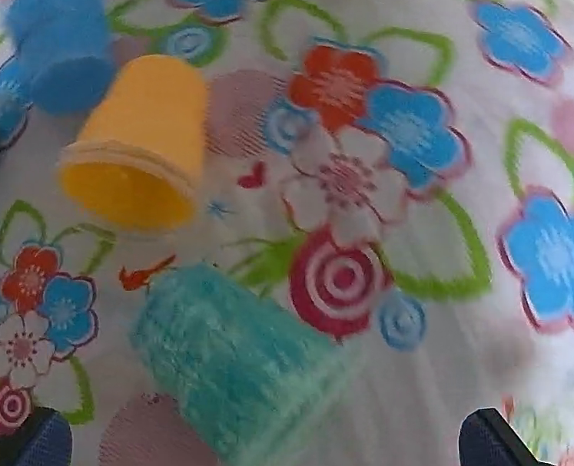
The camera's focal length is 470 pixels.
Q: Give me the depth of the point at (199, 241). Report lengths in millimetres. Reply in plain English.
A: I'd say 242 mm.
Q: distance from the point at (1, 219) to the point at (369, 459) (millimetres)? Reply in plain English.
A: Somewhere around 245 mm.
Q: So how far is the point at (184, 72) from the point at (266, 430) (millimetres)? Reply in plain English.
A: They're about 173 mm apart.
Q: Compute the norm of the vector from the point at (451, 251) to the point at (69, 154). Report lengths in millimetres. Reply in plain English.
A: Close to 192 mm.
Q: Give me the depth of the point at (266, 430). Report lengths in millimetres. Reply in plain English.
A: The camera is 151 mm from the point at (266, 430).
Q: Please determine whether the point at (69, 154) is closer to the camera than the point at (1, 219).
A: Yes.
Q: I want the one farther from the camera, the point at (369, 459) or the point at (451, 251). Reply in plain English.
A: The point at (451, 251) is the farther one.
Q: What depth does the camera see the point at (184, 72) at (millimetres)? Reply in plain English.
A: I'd estimate 227 mm.
